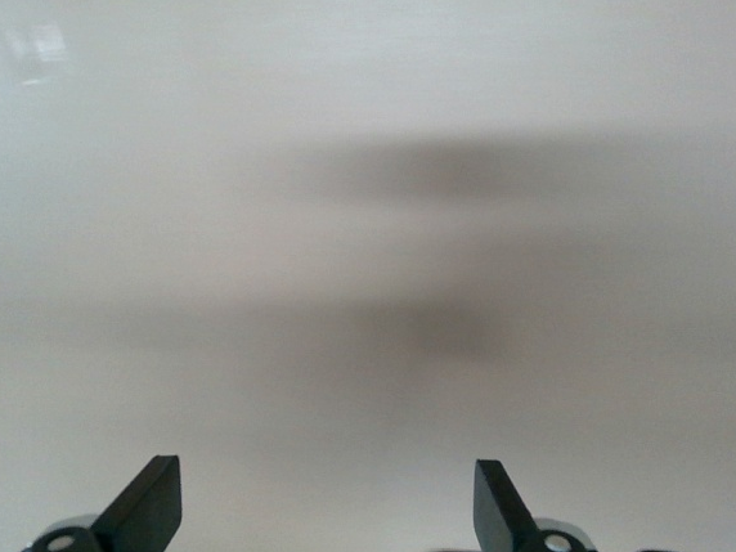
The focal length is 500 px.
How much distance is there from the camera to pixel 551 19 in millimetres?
237

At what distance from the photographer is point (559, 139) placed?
0.837 feet

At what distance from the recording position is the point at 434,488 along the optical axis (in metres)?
0.341

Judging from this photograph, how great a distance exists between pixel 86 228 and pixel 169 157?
77 mm

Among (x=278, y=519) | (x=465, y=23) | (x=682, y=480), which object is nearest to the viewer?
(x=465, y=23)

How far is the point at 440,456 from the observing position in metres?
0.331

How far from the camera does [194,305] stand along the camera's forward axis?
12.55 inches

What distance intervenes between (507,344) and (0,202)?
0.330m

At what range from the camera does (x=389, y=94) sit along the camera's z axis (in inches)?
10.21

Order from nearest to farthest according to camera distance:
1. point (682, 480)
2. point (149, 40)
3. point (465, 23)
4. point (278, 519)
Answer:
point (465, 23)
point (149, 40)
point (682, 480)
point (278, 519)

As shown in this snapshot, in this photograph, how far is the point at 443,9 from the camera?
242mm

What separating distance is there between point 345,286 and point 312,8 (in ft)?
0.491

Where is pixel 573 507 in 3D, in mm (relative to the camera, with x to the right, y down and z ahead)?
(136, 154, 329)

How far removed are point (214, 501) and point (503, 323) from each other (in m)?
0.257

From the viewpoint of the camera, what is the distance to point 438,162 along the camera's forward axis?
10.53 inches

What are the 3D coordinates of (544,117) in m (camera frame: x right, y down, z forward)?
(0.089, -0.080, 0.252)

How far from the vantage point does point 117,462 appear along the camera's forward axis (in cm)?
37.5

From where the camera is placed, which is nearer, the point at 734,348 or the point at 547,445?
the point at 734,348

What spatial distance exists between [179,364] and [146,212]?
10.5 centimetres

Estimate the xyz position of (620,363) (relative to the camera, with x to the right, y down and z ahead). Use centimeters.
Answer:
(14.7, 5.1, 29.1)

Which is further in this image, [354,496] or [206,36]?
[354,496]

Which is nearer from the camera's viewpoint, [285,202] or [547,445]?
[285,202]

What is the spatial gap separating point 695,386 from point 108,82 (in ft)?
1.240
